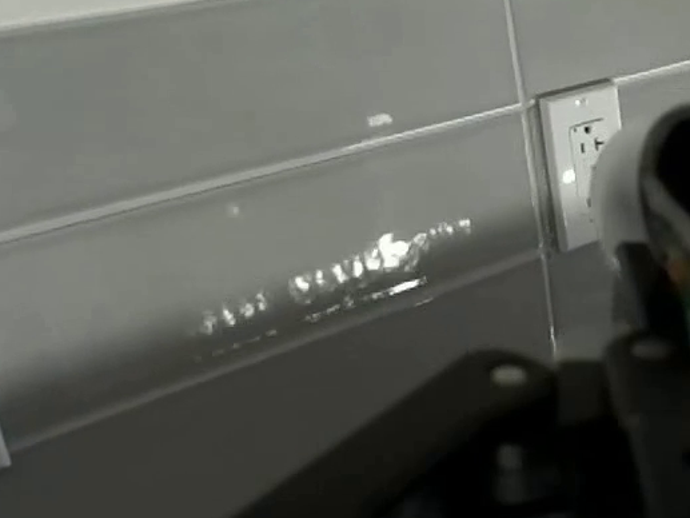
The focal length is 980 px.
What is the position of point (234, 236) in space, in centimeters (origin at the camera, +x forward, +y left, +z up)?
(58.1, 6.1, 1.3)

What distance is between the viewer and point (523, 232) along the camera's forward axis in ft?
2.21

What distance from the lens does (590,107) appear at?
678mm

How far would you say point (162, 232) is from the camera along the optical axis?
22.12 inches

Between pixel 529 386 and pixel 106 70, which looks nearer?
pixel 529 386

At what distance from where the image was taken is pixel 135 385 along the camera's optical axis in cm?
57.2

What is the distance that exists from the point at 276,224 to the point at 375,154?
2.98 inches

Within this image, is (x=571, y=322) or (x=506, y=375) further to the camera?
(x=571, y=322)

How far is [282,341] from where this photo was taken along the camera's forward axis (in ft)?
1.99

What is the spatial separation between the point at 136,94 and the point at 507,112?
0.24 m

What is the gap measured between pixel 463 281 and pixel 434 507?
56.3 centimetres

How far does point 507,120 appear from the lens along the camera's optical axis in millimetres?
650

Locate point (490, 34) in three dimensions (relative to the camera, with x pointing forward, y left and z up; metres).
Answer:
(0.630, -0.095, 0.148)

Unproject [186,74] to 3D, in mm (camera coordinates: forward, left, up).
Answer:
(550, 84, 101)

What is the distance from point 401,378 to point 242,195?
166 mm

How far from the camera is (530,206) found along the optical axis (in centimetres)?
67.3

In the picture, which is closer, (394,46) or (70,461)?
(70,461)

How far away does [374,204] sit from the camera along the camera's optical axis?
0.62 meters

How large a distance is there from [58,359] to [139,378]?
45mm

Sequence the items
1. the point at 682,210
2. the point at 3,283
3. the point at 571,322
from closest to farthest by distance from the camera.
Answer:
1. the point at 682,210
2. the point at 3,283
3. the point at 571,322

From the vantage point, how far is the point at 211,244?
1.887 feet

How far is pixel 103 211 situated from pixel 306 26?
15.3 centimetres

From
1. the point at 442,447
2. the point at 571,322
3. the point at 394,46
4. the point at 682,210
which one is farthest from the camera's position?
the point at 571,322
